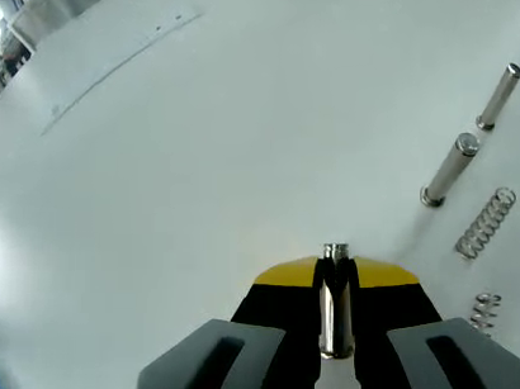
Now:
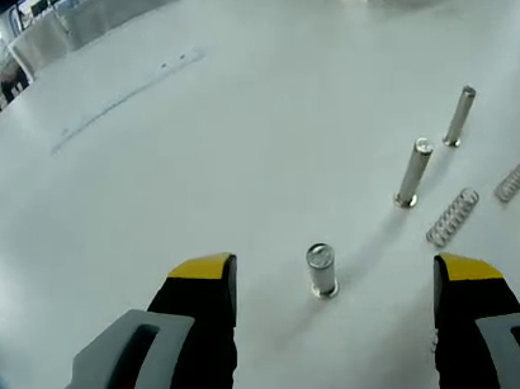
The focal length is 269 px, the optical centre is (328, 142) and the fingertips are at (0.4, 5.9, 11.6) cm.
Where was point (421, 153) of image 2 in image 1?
[463, 153]
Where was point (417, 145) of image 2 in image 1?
[460, 142]
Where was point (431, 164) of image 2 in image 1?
[471, 163]
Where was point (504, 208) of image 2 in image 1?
out of view
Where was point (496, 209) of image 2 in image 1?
out of view
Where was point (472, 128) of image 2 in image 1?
[507, 110]
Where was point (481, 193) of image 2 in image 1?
[517, 193]
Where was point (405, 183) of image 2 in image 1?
[437, 179]
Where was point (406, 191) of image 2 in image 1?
[437, 189]
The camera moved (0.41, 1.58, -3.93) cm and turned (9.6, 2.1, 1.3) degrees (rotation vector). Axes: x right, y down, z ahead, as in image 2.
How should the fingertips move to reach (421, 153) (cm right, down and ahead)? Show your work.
In image 1: (463, 153)
Lens distortion: large, but it mostly cancels out here
Without the rotation = (463, 153) rotated by (-9.6, -2.1, -1.3) degrees = (454, 195)
Parallax in y = 195 - 153 = 42 px
Pixels from centre = 195 - 142 = 53 px
Depth = (focal length · move down - pixels from centre · move ahead) / parallax = (269 · 1.58 - 53 · (-3.93)) / 42 = (425.02 - (-208.29)) / 42 = 633.31 / 42 = 15.1 cm
Right of the camera ≈ 5.4 cm
Down from the camera ≈ 0.7 cm
Offset = (right, down, depth) - fingertips = (5.4, 0.7, 15.1) - (0.4, 5.9, 11.6) = (5.0, -5.2, 3.5) cm
Between the fingers? no
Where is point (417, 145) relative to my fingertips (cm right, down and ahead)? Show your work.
In image 1: (460, 142)
Lens distortion: large, but it mostly cancels out here
Without the rotation = (460, 142) rotated by (-9.6, -2.1, -1.3) degrees = (450, 184)
Parallax in y = 184 - 145 = 39 px
Pixels from centre = 184 - 142 = 42 px
Depth = (focal length · move down - pixels from centre · move ahead) / parallax = (269 · 1.58 - 42 · (-3.93)) / 39 = (425.02 - (-165.06)) / 39 = 590.08 / 39 = 15.1 cm
Right of the camera ≈ 5.2 cm
Down from the camera ≈ 0.2 cm
Offset = (right, down, depth) - fingertips = (5.2, 0.2, 15.1) - (0.4, 5.9, 11.6) = (4.8, -5.7, 3.5) cm
Between the fingers? no
